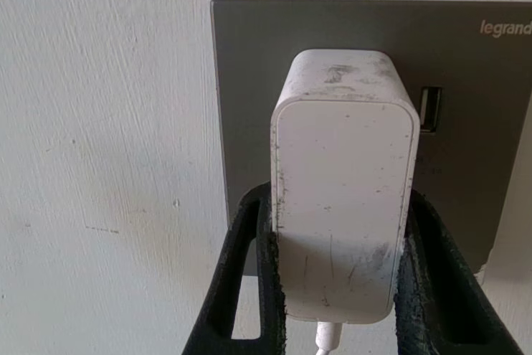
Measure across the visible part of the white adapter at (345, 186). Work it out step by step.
Actual size ~ 3.1 cm
Edges: (272, 186), (411, 186)
Apparent size = 411 - 272 = 139 px
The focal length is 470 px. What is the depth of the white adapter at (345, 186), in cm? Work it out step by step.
Depth = focal length * actual size / apparent size = 470 * 3.1 / 139 = 10.5 cm
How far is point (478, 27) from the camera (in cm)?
12.6
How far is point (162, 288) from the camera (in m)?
0.195
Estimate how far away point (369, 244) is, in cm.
11.0
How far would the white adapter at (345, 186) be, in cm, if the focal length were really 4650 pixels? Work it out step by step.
Depth = focal length * actual size / apparent size = 4650 * 3.1 / 139 = 103.7 cm
